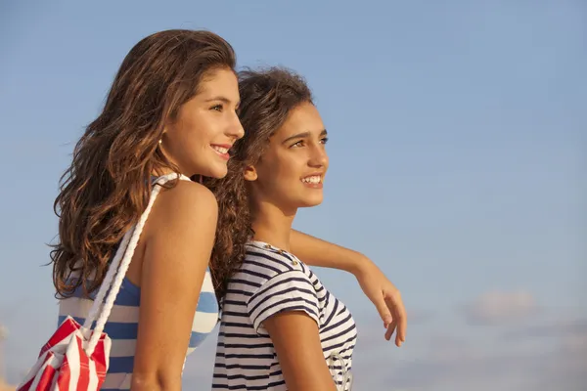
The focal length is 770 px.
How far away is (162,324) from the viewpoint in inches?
113

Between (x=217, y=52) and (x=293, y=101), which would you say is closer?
(x=217, y=52)

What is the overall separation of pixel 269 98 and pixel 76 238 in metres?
1.40

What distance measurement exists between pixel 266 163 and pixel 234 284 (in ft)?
2.21

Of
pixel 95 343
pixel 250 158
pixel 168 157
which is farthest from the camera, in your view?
pixel 250 158

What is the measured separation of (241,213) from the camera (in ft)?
13.2

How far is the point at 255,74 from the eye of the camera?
4301mm

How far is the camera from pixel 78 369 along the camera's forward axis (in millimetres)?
2746

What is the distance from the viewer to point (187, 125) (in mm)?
3340

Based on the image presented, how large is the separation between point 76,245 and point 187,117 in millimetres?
716

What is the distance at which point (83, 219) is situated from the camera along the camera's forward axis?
3.22 meters

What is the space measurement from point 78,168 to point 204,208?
28.9 inches

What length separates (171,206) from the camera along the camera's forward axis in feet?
9.89

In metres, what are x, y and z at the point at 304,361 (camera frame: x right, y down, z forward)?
(0.05, 0.75, 3.46)

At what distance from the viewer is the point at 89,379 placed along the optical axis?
2.76 meters

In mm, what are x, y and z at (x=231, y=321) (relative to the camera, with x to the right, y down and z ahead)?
(-307, 621, 3807)

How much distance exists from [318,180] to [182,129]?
3.37 ft

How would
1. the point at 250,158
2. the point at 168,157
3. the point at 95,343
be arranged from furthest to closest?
the point at 250,158, the point at 168,157, the point at 95,343

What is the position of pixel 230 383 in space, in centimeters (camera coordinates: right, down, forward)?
(-31, 94, 383)

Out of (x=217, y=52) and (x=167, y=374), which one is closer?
(x=167, y=374)

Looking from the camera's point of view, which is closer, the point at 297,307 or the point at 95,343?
the point at 95,343

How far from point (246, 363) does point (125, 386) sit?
818mm

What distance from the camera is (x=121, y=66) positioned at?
11.3 feet
